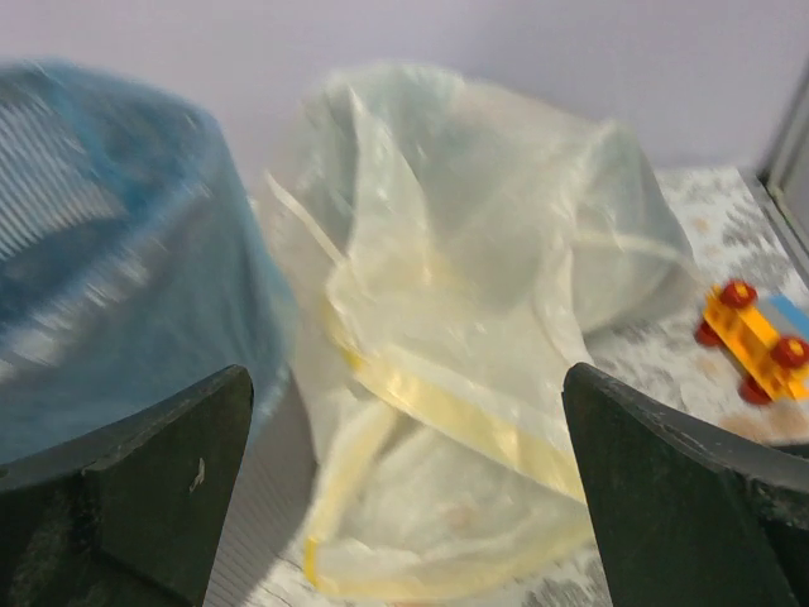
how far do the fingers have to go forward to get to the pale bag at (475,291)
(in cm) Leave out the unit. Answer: 22.2
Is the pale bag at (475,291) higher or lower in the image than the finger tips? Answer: higher
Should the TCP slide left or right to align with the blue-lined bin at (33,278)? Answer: left
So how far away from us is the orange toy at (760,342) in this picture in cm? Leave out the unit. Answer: 43.5
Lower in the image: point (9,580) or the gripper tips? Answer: point (9,580)
